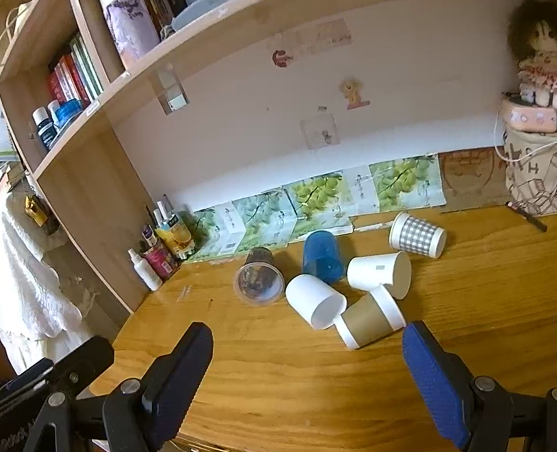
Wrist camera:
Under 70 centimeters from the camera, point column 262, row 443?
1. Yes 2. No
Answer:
1
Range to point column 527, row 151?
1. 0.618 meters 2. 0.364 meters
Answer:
2
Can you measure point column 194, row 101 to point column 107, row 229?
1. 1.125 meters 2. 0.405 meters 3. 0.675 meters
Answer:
2
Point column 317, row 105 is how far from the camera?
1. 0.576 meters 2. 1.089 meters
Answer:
1
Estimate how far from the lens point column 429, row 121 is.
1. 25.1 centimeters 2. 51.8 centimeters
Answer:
2
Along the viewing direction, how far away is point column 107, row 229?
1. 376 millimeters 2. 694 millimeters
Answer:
2
